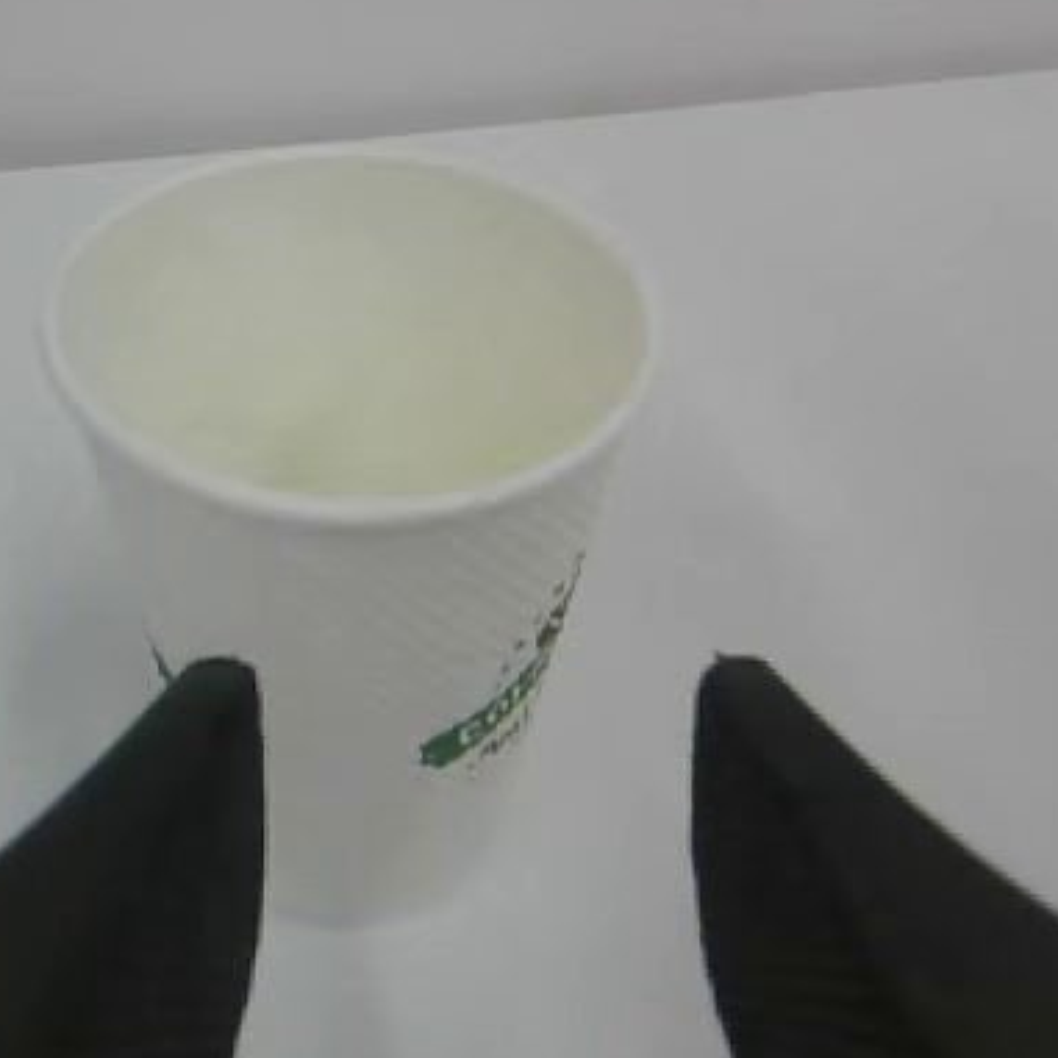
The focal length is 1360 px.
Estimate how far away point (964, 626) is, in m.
0.30
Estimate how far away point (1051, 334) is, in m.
0.38
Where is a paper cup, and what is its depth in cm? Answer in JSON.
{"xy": [351, 376], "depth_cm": 23.8}
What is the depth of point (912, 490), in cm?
33.0
